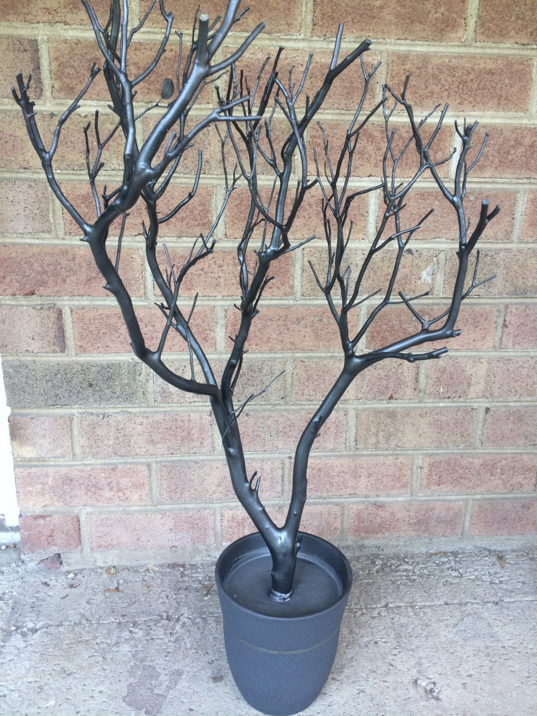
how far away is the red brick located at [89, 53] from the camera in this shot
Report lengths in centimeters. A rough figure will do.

~105 centimeters

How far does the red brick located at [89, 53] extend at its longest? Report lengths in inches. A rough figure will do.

~8 inches

